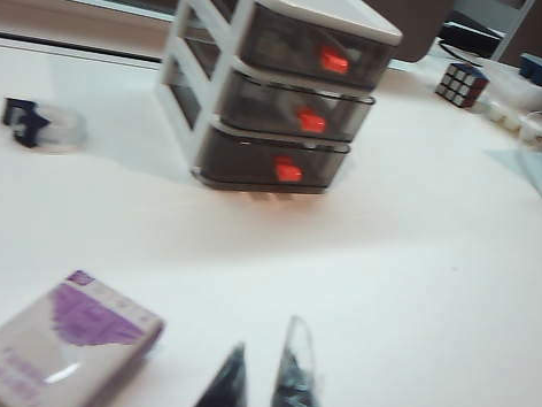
Q: Check which is nearer my gripper tips — the drawer at (286, 66) or the napkins at (53, 352). Tell me briefly.
A: Nearer: the napkins
